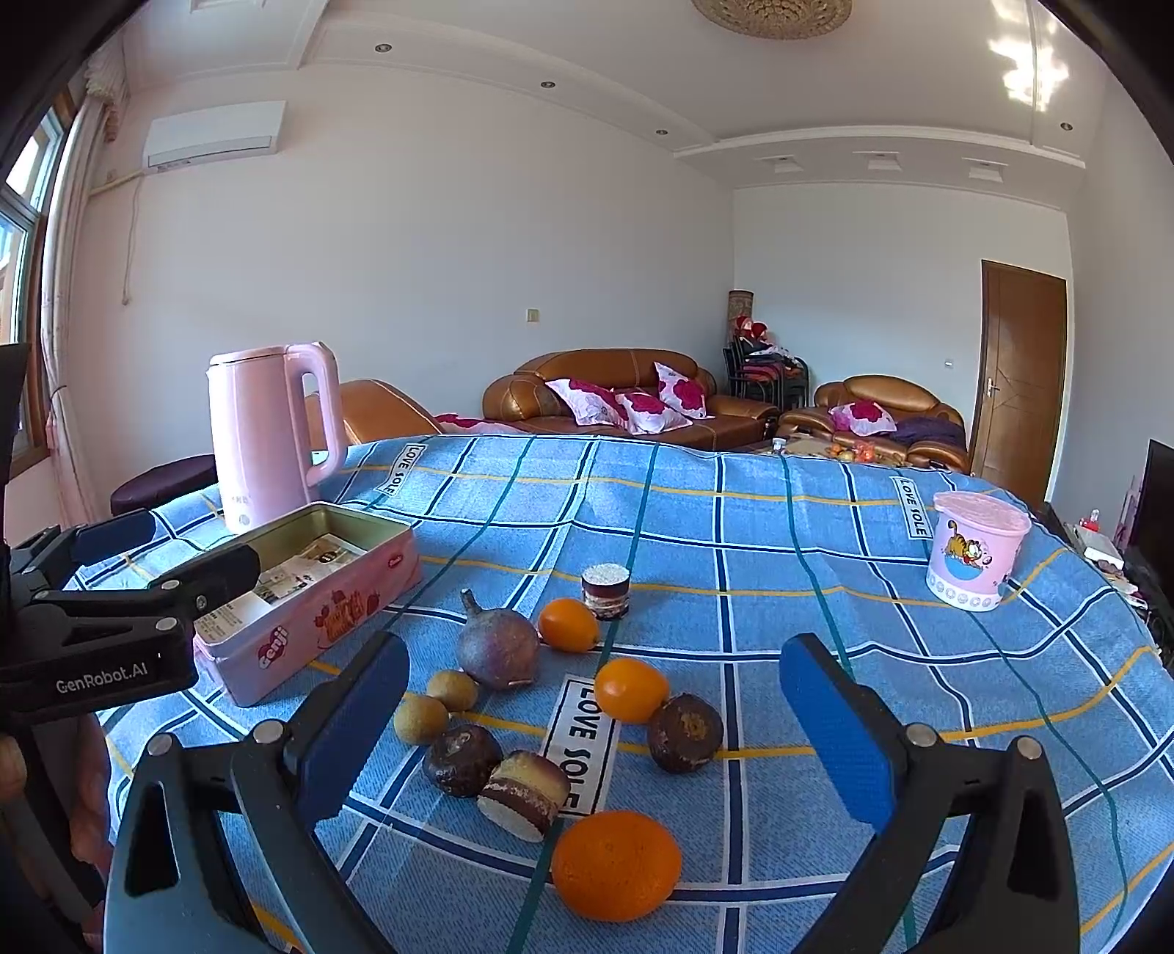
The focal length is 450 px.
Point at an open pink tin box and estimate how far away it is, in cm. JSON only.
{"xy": [323, 588], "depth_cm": 25.8}
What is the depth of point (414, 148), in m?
1.876
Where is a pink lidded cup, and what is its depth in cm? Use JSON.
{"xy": [976, 551], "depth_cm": 27.0}
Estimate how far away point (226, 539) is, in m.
0.398
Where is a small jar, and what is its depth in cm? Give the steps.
Position in the image: (606, 590)
Endpoints: (605, 563), (605, 619)
Size in pixels = 619 - 563 = 56 px
Actual size ≈ 4.0 cm
Depth = focal length * actual size / size in pixels = 450 * 4.0 / 56 = 32.1 cm
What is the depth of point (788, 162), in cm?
291.8
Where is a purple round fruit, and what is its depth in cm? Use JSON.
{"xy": [497, 650], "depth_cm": 22.6}
